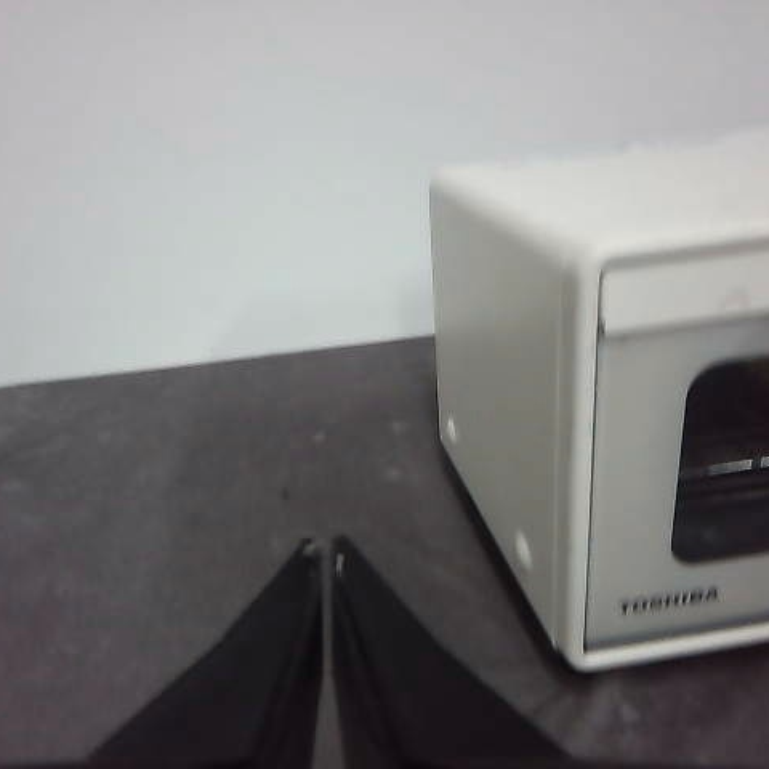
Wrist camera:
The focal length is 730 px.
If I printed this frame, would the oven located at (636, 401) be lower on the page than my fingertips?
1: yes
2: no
2
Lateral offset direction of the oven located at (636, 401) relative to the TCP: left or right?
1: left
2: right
2
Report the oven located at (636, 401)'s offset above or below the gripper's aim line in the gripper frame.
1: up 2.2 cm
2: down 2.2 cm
2
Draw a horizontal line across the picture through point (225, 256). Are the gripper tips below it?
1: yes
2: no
1
